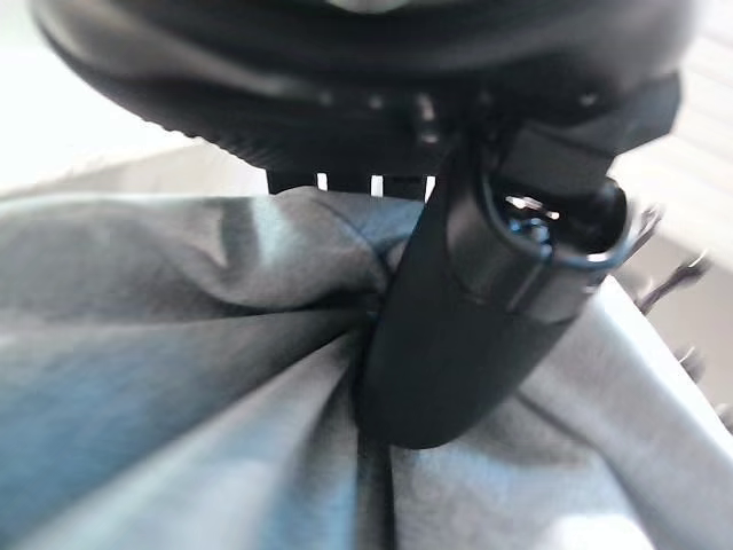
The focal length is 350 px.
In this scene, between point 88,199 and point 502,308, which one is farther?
point 88,199

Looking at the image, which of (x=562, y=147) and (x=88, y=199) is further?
(x=88, y=199)

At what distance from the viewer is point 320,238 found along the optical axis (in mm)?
75

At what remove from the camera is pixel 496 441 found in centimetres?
7.9

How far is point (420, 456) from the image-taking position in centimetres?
7.6

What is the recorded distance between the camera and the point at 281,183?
0.09m

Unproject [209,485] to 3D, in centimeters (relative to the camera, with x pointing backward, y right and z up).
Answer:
(-6.2, -3.1, -3.5)

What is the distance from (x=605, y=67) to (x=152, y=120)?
0.07 meters

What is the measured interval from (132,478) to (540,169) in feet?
0.29

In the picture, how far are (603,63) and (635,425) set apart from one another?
7.4cm

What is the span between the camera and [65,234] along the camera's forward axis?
3.12 inches

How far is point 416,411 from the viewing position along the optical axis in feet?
0.23

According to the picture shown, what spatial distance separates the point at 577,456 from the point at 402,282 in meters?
0.06

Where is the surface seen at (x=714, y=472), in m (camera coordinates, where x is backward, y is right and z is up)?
(-0.074, 0.072, -0.040)

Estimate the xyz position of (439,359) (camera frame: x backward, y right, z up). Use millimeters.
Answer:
(-65, 11, -14)

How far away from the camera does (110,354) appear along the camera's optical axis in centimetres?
7.6

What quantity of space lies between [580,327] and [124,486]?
0.10 meters

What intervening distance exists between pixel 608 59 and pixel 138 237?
0.312 feet

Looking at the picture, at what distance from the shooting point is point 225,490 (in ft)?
0.20

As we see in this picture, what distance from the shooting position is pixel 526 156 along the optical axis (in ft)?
0.17
